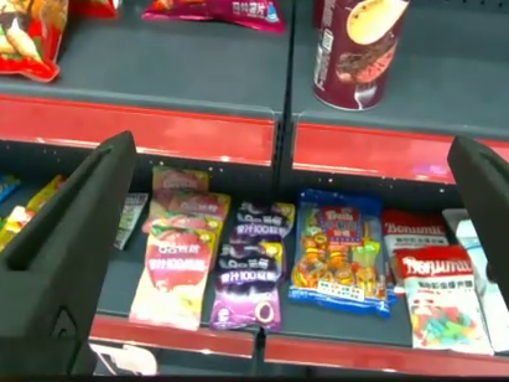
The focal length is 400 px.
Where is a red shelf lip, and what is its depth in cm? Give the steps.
Pixel: (197, 135)
Edges: (68, 145), (73, 100)
Size in pixels = sqrt((73 - 68)**2 + (145 - 100)**2) = 45 px
Physical size ~ 4.0 cm
Distance from the camera = focal length * physical size / size in pixels = 400 * 4.0 / 45 = 35.6 cm
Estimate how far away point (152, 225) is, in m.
0.705
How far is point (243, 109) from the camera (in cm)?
33.8
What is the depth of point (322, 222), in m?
0.725
